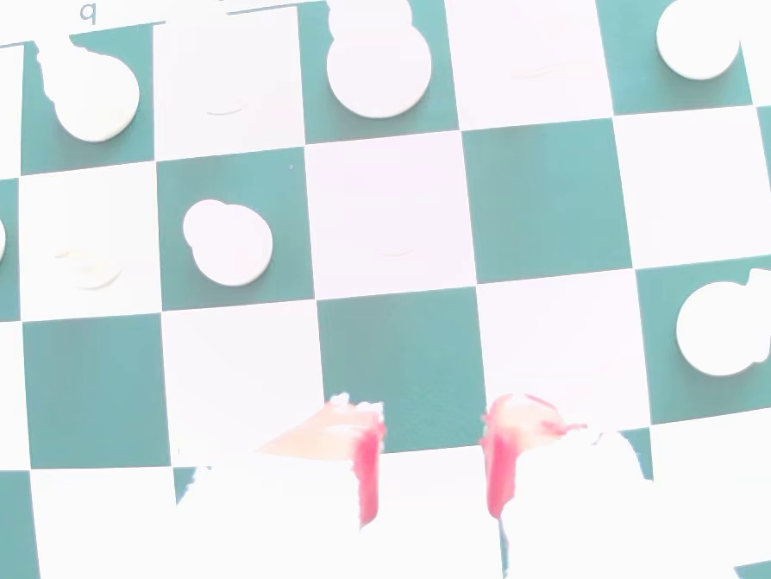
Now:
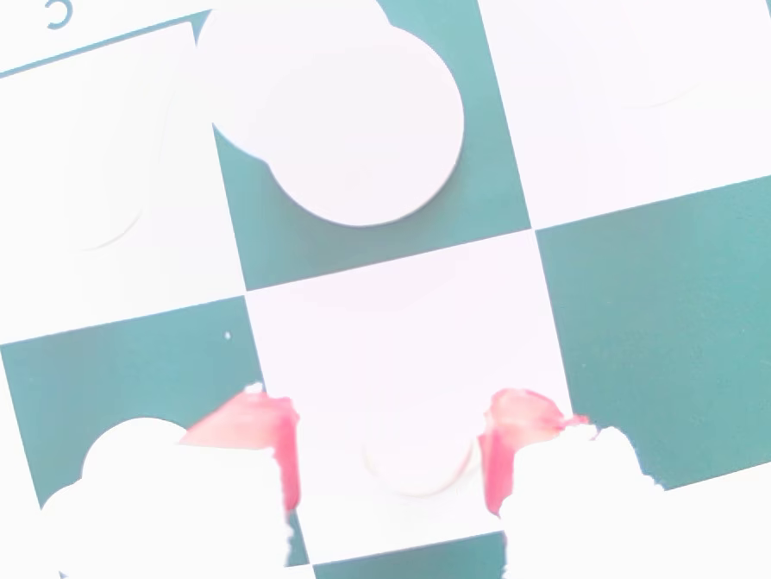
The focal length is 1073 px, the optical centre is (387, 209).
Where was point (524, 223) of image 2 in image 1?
[456, 127]
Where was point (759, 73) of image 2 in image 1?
[591, 68]
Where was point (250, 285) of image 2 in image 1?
[308, 141]
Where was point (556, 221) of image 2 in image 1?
[473, 128]
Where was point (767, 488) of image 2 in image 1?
[579, 288]
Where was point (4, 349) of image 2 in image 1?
[159, 164]
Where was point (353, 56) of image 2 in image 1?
[379, 33]
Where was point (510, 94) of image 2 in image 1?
[457, 63]
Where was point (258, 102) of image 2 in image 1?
[327, 49]
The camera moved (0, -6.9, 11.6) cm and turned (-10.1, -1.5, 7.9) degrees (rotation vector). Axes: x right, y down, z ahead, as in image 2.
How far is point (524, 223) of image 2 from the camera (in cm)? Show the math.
Same point in image 1: (456, 127)
Lens distortion: small
With the camera's turn undone = (456, 127) rotated by (10.1, 1.5, -7.9) degrees = (461, -79)
Parallax in y = -79 - 223 = -302 px
Pixels from centre = -79 - 209 = -288 px
Depth = (focal length * move down - pixels from centre * move ahead) / parallax = (1073 * (-6.9) - (-288) * 11.6) / (-302) = (-7403.7 - (-3340.8)) / (-302) = -4062.9 / (-302) = 13.5 cm
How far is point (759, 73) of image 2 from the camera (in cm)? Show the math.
Same point in image 1: (591, 68)
Lens distortion: too large to triangulate
Depth by eye ≈ 13.2 cm
